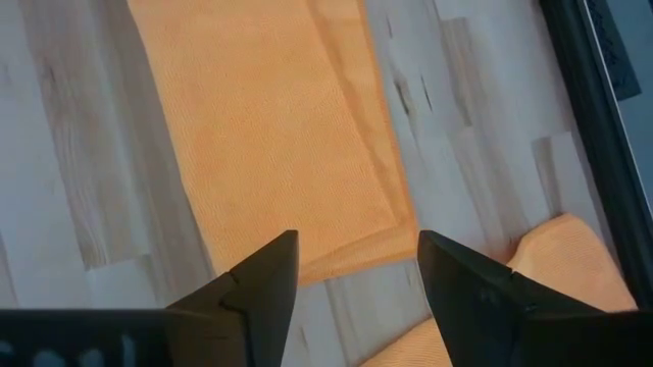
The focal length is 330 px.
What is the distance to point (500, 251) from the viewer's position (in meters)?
0.266

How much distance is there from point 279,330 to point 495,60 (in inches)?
11.30

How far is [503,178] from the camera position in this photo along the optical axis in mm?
271

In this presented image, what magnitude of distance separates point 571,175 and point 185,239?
0.315 metres

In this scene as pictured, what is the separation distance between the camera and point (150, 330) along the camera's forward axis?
0.035 m

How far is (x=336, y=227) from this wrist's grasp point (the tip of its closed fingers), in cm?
14.1

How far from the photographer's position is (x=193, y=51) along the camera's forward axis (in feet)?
0.795

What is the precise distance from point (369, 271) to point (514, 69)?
209 mm

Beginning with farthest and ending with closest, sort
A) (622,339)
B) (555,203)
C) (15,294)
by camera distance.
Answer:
(555,203) > (15,294) > (622,339)

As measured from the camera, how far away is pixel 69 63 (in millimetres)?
233

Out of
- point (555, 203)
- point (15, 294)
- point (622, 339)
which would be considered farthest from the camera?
point (555, 203)

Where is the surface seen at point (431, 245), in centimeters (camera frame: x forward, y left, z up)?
(9.4, -2.9, -1.7)

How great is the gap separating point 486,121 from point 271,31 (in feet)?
0.610

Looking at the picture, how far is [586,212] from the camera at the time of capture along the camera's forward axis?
27.8cm

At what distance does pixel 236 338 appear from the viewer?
54mm

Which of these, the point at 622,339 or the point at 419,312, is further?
the point at 419,312

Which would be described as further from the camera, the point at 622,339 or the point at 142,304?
the point at 142,304

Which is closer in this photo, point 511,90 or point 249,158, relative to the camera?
point 249,158

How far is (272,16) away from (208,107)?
0.086 m

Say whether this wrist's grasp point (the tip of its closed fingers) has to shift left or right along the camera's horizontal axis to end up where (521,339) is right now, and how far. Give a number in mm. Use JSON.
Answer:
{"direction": "right", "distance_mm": 24}

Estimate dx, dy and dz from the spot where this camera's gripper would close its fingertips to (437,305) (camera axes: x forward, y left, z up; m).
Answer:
(-0.018, -0.020, -0.014)

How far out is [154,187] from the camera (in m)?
0.235

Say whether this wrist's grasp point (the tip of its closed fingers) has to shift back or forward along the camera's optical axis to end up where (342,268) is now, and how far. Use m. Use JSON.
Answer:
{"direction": "forward", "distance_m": 0.139}

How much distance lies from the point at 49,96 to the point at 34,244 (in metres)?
0.102

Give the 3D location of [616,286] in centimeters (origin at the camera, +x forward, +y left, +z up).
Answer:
(26.4, -23.2, -8.1)

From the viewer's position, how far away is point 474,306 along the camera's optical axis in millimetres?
73

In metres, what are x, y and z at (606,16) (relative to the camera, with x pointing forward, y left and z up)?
(0.615, -0.520, 0.317)
